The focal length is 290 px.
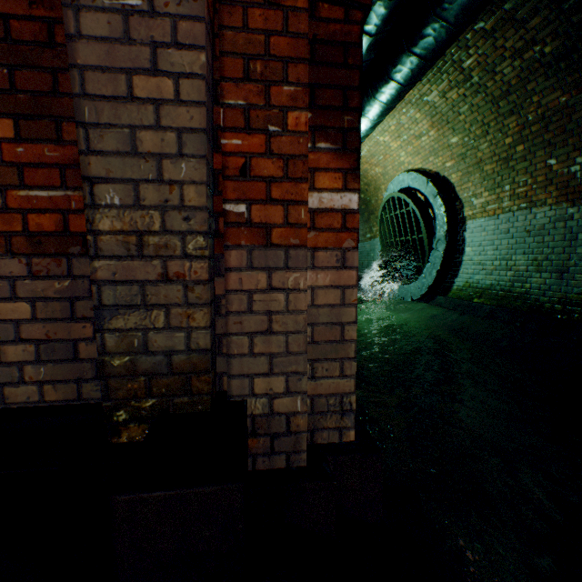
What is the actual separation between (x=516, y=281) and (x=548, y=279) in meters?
0.56

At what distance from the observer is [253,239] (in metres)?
1.23

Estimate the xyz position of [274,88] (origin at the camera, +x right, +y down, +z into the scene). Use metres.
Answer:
(-0.07, -0.82, 1.18)

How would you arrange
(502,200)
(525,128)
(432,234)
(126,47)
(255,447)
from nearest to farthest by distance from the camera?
1. (126,47)
2. (255,447)
3. (525,128)
4. (502,200)
5. (432,234)

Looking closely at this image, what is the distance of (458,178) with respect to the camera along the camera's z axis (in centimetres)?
609

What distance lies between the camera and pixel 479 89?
4.70 m

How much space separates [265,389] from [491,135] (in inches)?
238

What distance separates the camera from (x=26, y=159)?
3.88 feet

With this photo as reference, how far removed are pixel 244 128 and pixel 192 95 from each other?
0.22 m

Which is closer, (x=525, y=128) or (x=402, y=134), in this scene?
(x=525, y=128)

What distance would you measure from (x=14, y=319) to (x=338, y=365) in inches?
57.8

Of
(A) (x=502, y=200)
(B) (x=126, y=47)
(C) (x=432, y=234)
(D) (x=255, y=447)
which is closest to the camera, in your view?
(B) (x=126, y=47)

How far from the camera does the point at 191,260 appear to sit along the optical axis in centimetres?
112

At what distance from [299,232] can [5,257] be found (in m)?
1.23

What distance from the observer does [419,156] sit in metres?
6.88

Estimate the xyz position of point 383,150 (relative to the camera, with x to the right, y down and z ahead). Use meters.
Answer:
(2.45, -3.73, 7.73)

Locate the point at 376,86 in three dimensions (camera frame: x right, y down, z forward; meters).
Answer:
(1.23, -2.95, 4.20)

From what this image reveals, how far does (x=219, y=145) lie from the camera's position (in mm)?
1268

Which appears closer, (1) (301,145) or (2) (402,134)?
(1) (301,145)

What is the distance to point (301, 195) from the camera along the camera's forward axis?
1.23 m

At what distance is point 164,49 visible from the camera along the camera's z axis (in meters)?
1.02

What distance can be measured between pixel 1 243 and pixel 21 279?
16 centimetres

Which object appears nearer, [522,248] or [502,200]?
[522,248]
